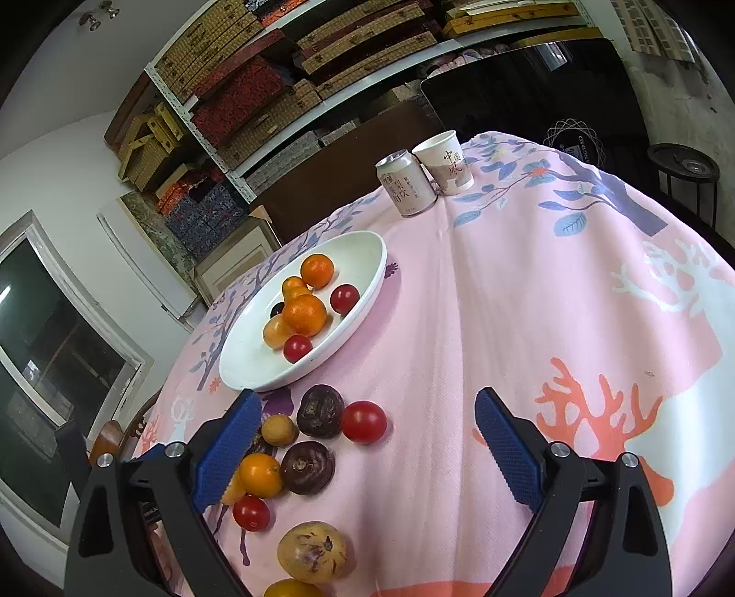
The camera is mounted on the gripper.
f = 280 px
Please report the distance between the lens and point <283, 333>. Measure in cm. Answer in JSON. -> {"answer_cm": 30.3}
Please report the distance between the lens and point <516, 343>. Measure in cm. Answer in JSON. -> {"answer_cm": 15.9}
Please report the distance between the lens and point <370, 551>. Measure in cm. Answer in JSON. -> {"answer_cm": 11.8}
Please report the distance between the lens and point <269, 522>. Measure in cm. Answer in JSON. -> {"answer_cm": 16.4}
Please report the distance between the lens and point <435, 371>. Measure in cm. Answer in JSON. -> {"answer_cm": 19.0}
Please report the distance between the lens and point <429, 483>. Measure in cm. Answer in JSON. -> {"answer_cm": 13.4}
